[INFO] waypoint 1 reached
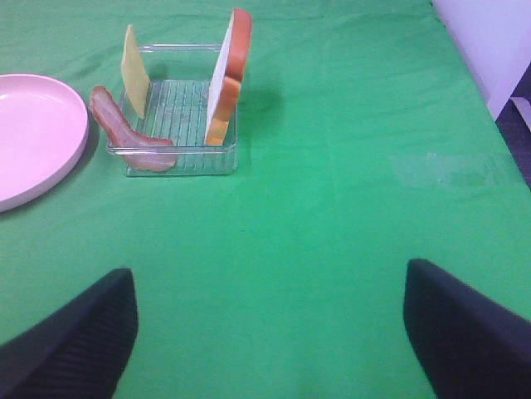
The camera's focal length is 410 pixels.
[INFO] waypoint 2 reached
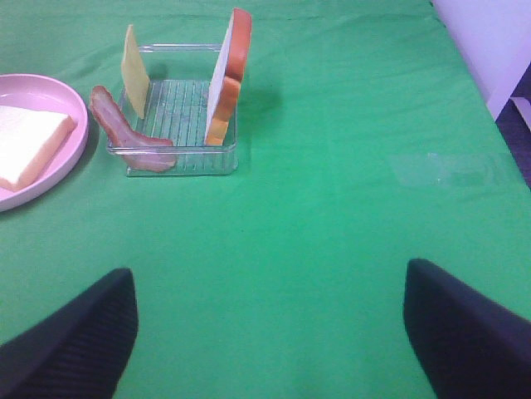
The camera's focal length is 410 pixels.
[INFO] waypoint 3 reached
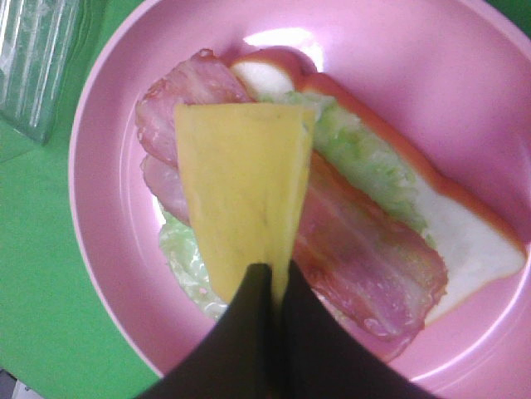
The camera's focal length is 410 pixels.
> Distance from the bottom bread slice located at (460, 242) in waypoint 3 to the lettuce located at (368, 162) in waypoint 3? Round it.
4cm
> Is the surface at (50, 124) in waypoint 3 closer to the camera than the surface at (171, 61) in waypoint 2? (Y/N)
Y
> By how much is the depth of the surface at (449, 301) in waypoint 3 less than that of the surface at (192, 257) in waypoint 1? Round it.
24cm
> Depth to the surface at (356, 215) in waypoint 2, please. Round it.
43cm
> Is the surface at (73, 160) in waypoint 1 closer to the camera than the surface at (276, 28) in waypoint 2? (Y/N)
Y
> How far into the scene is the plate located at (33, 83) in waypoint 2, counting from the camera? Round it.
52cm
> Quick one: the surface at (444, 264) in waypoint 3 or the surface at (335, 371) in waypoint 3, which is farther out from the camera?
The surface at (444, 264) in waypoint 3
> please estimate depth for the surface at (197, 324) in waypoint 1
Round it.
36cm
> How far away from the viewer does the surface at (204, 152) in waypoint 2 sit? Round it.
44cm
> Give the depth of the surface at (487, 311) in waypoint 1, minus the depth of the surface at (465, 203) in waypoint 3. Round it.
-6cm
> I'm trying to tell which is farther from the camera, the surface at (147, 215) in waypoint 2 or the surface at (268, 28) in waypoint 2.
The surface at (268, 28) in waypoint 2
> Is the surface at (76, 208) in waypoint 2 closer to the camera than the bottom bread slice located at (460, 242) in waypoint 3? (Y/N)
N
